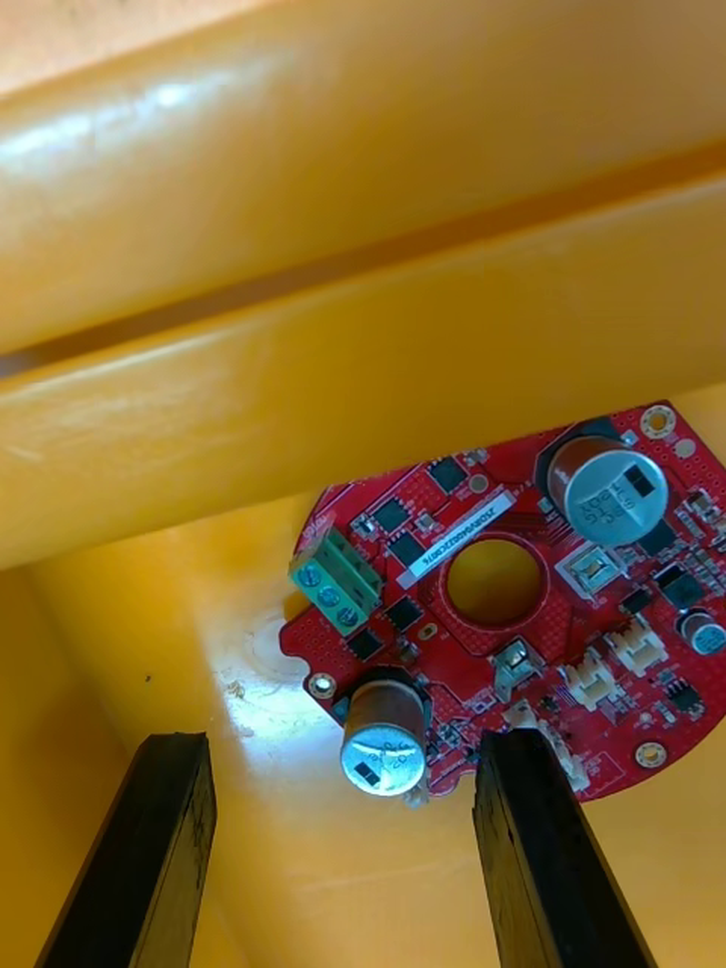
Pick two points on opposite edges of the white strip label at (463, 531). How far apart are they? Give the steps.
Real size ~ 2.8 cm
Edge pixels: (400, 583), (509, 494)
Size in the image = sqrt((509 - 400)**2 + (583 - 494)**2) = 141 px
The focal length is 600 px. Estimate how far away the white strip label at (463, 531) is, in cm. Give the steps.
Distance from the camera = focal length * real size / size in the image = 600 * 2.8 / 141 = 11.9 cm
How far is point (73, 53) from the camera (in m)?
0.090
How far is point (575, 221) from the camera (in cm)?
4.1
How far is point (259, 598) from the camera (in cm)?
12.6
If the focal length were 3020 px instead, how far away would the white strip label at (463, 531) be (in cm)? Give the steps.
Distance from the camera = focal length * real size / size in the image = 3020 * 2.8 / 141 = 60.0 cm
